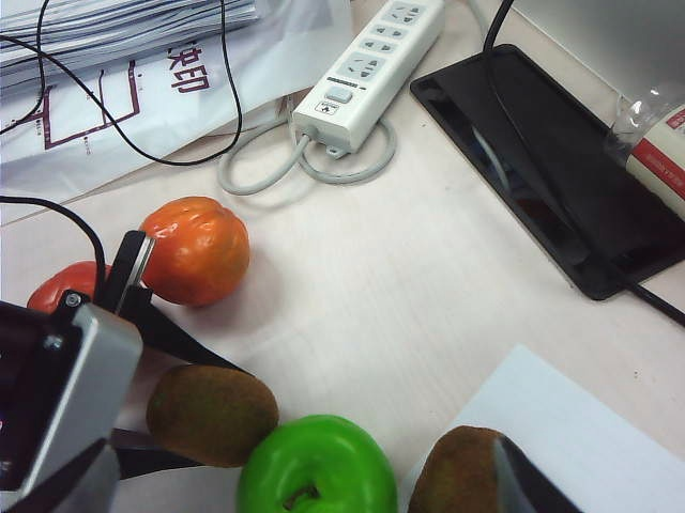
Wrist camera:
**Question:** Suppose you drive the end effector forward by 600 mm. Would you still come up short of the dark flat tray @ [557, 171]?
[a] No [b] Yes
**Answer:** a

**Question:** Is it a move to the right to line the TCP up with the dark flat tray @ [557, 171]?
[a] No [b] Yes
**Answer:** b

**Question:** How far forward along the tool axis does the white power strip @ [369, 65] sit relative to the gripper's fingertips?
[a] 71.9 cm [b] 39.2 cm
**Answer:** b

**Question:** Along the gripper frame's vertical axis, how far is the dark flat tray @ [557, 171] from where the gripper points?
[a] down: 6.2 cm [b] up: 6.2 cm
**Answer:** a

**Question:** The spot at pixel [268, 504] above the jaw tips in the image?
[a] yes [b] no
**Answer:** b

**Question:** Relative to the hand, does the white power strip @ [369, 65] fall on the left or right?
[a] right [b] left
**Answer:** a

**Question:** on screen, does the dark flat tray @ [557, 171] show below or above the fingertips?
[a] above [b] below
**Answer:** a

